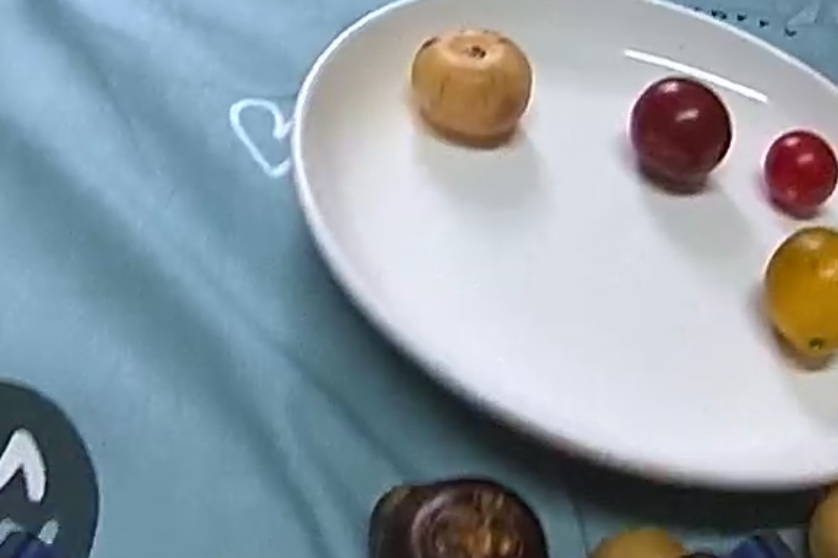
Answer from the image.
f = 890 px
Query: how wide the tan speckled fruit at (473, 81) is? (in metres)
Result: 0.045 metres
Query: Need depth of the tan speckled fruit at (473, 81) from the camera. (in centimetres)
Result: 31.7 centimetres
